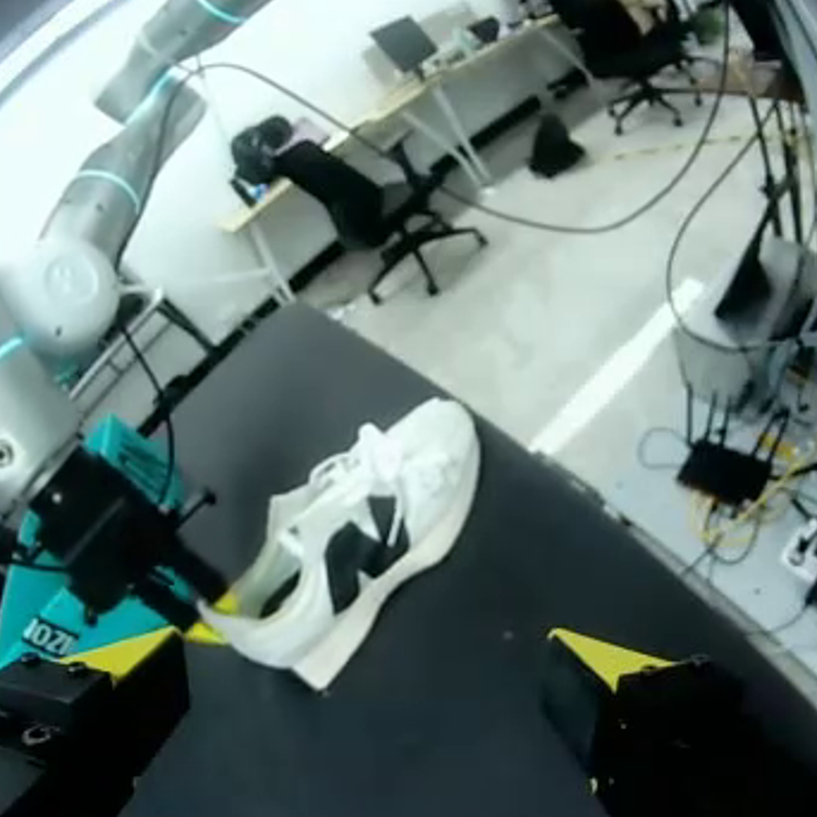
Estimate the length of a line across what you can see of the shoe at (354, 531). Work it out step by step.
Actual span: about 28.2 cm
Edge pixels: (244, 653), (464, 411)
Span in the image = sqrt((464 - 244)^2 + (653 - 411)^2) = 327 px
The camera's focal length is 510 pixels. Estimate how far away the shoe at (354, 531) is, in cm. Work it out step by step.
Distance from the camera = focal length * actual span / span in the image = 510 * 28.2 / 327 = 44.0 cm
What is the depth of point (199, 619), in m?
0.38
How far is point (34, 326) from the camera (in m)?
0.30
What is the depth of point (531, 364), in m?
1.65
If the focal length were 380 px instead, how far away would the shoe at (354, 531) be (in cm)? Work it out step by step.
Distance from the camera = focal length * actual span / span in the image = 380 * 28.2 / 327 = 32.8 cm
